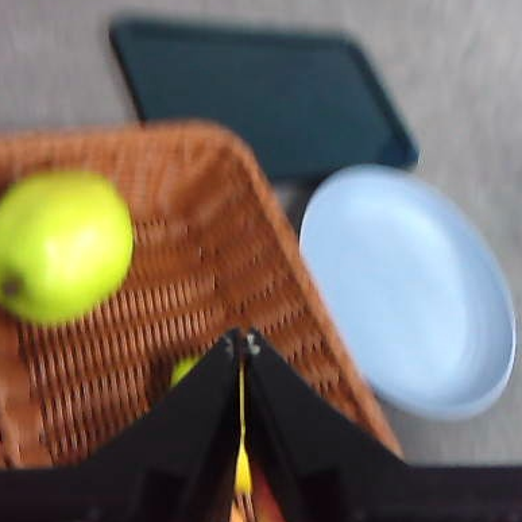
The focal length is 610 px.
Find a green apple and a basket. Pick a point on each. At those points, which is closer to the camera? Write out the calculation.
Green apple: at (54, 246), depth: about 28.5 cm
Basket: at (207, 252), depth: about 40.5 cm
Compare the depths: 28.5 < 40.5
Answer: green apple
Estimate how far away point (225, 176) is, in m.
0.397
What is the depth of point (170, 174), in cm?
39.4
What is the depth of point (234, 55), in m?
0.528
